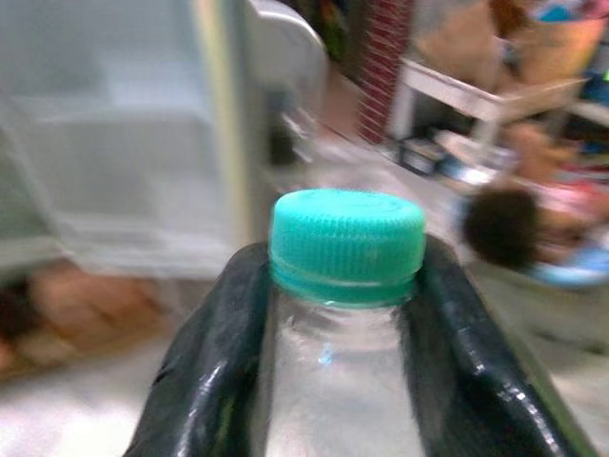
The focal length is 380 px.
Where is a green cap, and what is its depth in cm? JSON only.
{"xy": [347, 247], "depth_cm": 6.7}
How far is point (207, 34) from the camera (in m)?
0.52
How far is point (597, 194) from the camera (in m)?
1.07
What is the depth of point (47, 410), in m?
0.90
